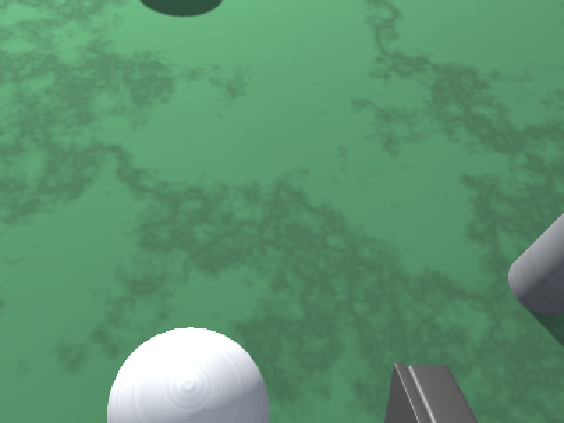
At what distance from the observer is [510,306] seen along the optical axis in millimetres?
187

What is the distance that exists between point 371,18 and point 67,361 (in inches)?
8.03

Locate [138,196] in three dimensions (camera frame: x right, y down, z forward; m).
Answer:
(-0.051, -0.005, 0.192)

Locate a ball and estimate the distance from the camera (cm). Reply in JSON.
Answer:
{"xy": [188, 412], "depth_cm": 11.5}

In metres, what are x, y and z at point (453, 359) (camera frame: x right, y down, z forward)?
(0.053, 0.046, 0.173)

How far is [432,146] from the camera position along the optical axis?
0.737 ft

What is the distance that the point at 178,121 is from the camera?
21.5 centimetres

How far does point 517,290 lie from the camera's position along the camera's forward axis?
0.616 ft

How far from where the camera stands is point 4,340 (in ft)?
0.52

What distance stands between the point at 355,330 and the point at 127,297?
0.07 m

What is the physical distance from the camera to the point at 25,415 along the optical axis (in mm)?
146

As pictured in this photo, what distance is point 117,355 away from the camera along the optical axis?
159 millimetres

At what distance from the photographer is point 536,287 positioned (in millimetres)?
180
